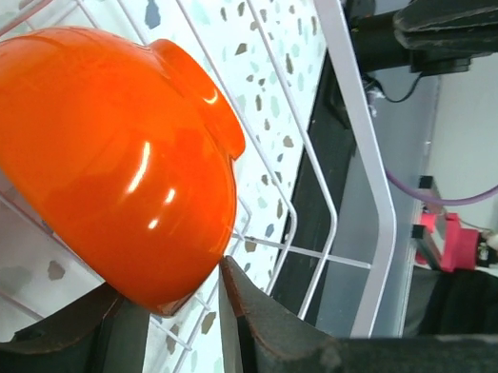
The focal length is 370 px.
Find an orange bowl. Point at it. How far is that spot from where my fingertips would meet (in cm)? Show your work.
Where the fingertips would meet: at (184, 262), depth ≈ 14.8 cm
Orange bowl: at (115, 135), depth ≈ 8.9 cm
Forward = object depth - fingertip depth = 8.9 - 14.8 = -5.9 cm
Right of the fingertips ≈ -1.3 cm
Down from the fingertips ≈ -4.0 cm
Straight-line distance = √(forward² + right² + down²) = √((-5.9)² + (-1.3)² + (-4.0)²) = 7.2 cm
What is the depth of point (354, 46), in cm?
43.2
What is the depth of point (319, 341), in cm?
6.7
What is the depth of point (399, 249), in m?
0.707
